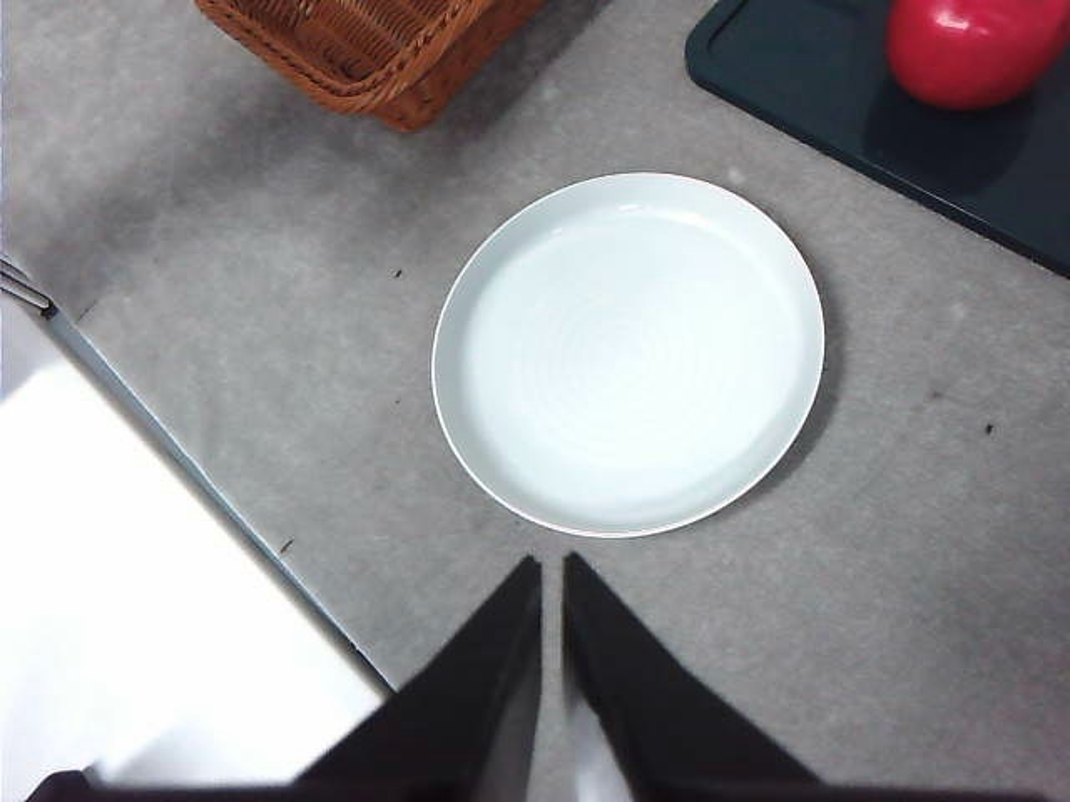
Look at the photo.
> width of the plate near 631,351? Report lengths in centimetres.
Maybe 18.6 centimetres.
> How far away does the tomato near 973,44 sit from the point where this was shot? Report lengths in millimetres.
The depth is 317 millimetres.
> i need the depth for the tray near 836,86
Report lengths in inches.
Approximately 15.2 inches.
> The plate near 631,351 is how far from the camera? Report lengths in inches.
The camera is 14.5 inches from the plate near 631,351.
